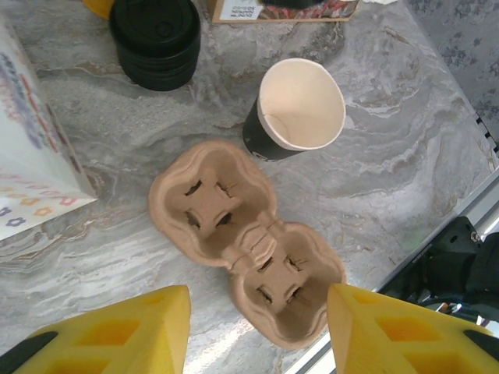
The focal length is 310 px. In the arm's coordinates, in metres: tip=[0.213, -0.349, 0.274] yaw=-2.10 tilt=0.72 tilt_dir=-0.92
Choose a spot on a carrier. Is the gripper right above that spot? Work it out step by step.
Carrier: pixel (246, 241)
Where the gripper would land: (184, 266)
Offset right in the picture ≈ 0.051 m
Offset up in the picture ≈ 0.024 m
Picture right, in the arm's axes = (cos(yaw), sin(yaw)) = (cos(-2.10), sin(-2.10)) = (-0.505, -0.863)
Picture up, in the arm's axes = (-sin(yaw), cos(yaw)) = (0.863, -0.505)
Move = offset right * picture right + offset up * picture up = 0.051 * (-0.505, -0.863) + 0.024 * (0.863, -0.505) = (-0.005, -0.056) m
Goal = tip + move = (0.213, -0.349) + (-0.005, -0.056) = (0.208, -0.405) m
Distance to move = sqrt((-0.005)^2 + (-0.056)^2) = 0.056 m
Lined up (within 0.02 m)? 0.056 >= 0.02, so no
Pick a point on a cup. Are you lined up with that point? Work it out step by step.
Cup: pixel (300, 110)
Where the gripper would land: (184, 266)
Offset right in the picture ≈ 0.114 m
Offset up in the picture ≈ 0.168 m
Picture right, in the arm's axes = (cos(yaw), sin(yaw)) = (cos(-2.10), sin(-2.10)) = (-0.505, -0.863)
Picture up, in the arm's axes = (-sin(yaw), cos(yaw)) = (0.863, -0.505)
Move = offset right * picture right + offset up * picture up = 0.114 * (-0.505, -0.863) + 0.168 * (0.863, -0.505) = (0.087, -0.183) m
Goal = tip + move = (0.213, -0.349) + (0.087, -0.183) = (0.300, -0.532) m
Distance to move = sqrt(0.087^2 + (-0.183)^2) = 0.203 m
Lined up (within 0.02 m)? 0.203 >= 0.02, so no
